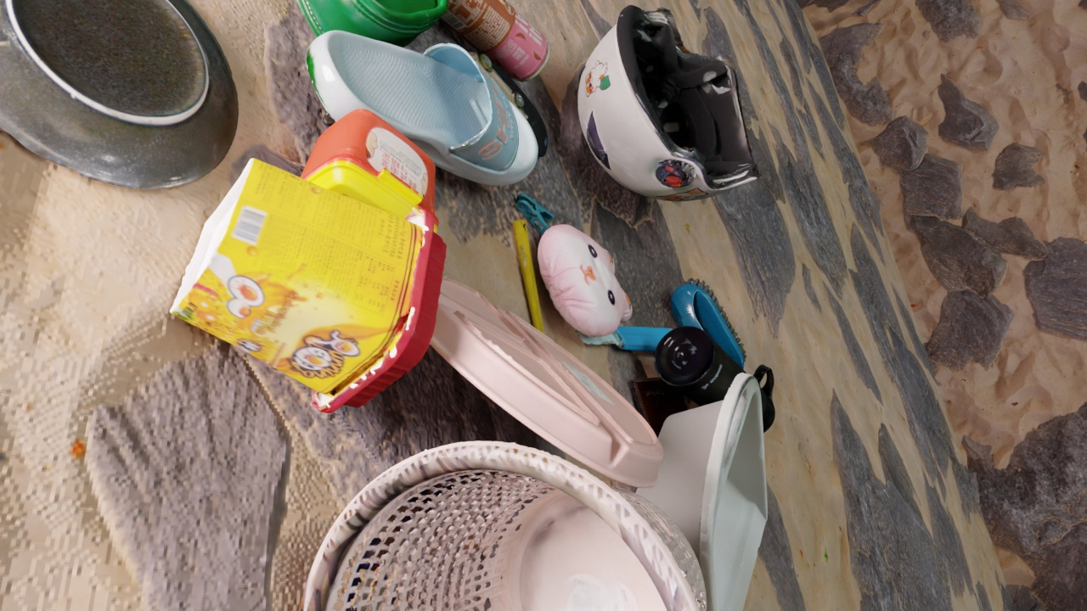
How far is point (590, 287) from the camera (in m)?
0.77
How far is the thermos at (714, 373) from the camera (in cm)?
91.8
